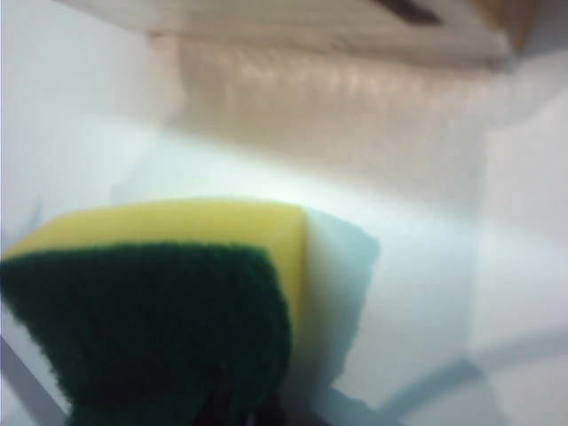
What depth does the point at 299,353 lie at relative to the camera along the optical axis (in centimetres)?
8.6

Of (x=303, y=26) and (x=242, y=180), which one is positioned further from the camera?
(x=242, y=180)

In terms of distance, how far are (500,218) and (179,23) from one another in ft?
0.224

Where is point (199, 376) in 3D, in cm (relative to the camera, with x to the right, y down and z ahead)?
(-2.0, 3.7, 9.1)

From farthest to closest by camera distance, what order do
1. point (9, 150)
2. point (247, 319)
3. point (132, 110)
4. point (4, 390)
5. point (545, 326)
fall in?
1. point (4, 390)
2. point (9, 150)
3. point (132, 110)
4. point (247, 319)
5. point (545, 326)

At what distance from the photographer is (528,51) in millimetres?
55

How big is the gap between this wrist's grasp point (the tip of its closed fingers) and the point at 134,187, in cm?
5.7

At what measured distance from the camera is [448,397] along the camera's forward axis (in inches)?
2.72

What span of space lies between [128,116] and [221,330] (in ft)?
0.206

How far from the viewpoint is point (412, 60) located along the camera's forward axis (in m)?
0.063

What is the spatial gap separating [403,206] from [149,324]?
0.059 meters

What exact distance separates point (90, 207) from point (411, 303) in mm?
101

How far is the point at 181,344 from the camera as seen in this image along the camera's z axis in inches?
3.51

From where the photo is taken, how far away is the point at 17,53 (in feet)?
0.458

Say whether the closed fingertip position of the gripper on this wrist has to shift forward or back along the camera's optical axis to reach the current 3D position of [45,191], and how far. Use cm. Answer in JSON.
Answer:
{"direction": "forward", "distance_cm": 4.7}

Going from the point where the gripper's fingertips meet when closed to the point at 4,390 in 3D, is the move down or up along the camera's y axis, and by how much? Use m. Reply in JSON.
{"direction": "down", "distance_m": 0.055}

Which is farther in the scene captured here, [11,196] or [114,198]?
[11,196]

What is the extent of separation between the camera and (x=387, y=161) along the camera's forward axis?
6.9 centimetres

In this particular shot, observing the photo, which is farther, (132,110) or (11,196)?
(11,196)

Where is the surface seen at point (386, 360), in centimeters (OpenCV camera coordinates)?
(1.8, 2.8, 7.5)

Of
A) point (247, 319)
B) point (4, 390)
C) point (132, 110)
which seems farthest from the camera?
point (4, 390)

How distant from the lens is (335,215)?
7.6cm

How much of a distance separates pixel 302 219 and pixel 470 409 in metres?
0.044

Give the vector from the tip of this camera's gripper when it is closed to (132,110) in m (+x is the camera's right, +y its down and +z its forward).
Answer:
(-0.032, -0.064, 0.011)

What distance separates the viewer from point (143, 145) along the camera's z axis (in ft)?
0.350

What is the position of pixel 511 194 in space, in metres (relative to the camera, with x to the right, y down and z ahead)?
(0.032, -0.002, 0.059)

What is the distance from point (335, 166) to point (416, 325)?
32 millimetres
